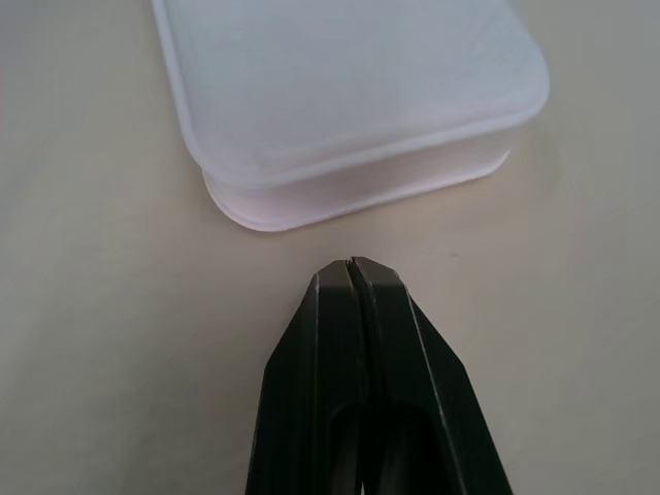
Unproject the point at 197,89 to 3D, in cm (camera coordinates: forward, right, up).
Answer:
(10.5, -3.3, 4.1)

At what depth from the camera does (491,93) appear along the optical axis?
10.1 centimetres

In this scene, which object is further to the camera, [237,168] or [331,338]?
[237,168]

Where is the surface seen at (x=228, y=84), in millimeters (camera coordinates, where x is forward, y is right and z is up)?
(104, -25, 42)

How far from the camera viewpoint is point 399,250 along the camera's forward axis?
10.8 centimetres

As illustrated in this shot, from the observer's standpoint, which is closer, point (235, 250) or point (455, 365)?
point (455, 365)

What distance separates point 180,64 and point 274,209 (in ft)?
0.159

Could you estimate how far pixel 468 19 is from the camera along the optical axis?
11.1cm

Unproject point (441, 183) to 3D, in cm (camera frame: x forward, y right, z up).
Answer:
(11.4, 3.3, 1.8)

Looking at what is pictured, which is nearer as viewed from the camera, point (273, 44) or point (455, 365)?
point (455, 365)

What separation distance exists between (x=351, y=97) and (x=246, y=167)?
32mm

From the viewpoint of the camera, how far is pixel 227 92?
0.338 feet

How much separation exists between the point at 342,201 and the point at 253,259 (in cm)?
2.8

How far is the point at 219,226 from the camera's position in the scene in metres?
0.111

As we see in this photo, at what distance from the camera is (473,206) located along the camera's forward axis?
0.374 feet

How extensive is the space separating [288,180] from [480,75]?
57 millimetres

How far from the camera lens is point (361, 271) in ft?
0.256

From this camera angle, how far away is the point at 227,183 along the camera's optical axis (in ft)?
0.306

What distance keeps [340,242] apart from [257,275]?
0.024 meters

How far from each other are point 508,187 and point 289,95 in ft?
0.220

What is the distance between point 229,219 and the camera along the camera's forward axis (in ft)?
0.366
